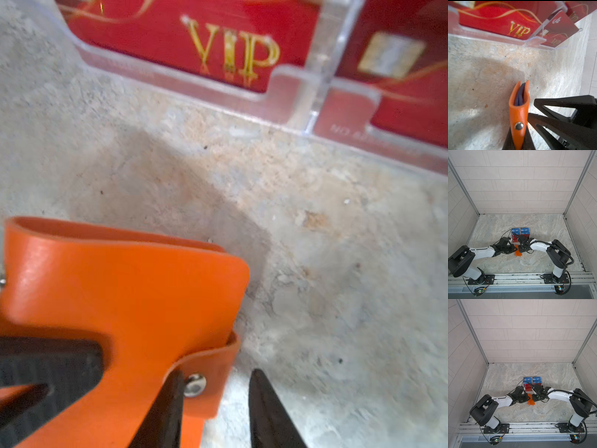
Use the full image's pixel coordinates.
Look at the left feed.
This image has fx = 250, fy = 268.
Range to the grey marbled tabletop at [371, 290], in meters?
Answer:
Around 0.094m.
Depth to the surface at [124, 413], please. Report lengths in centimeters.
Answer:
The depth is 8.6cm.
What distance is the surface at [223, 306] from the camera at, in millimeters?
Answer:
It's 89mm away.
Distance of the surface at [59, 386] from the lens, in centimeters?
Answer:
The surface at [59, 386] sits about 6.9cm away.
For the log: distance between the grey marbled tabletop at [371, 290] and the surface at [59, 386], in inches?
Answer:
Roughly 4.3in in a straight line.
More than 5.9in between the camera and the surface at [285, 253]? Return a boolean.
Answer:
false
